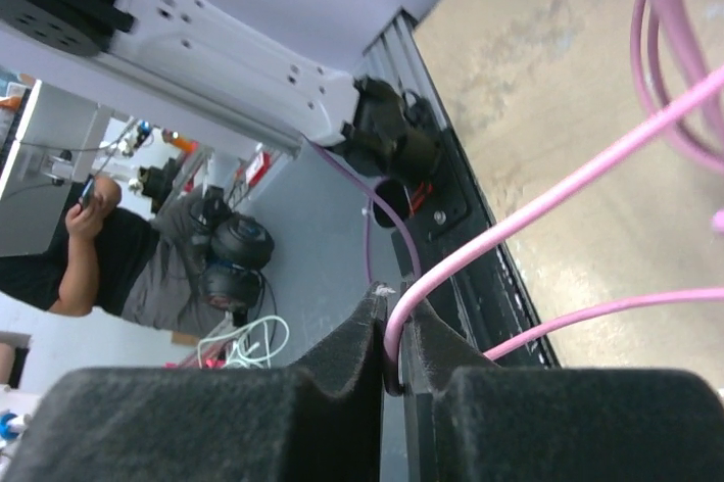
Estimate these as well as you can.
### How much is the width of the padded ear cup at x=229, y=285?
Around 9.8 cm across.

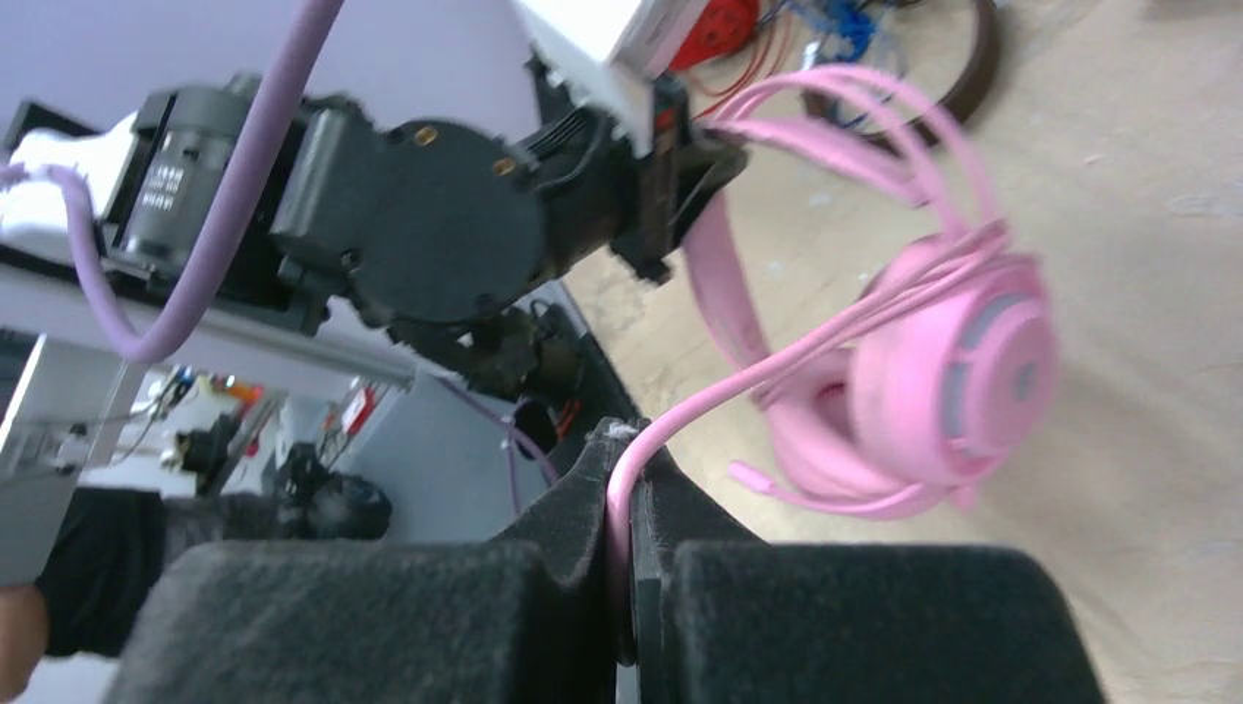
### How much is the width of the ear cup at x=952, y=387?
Around 8.6 cm across.

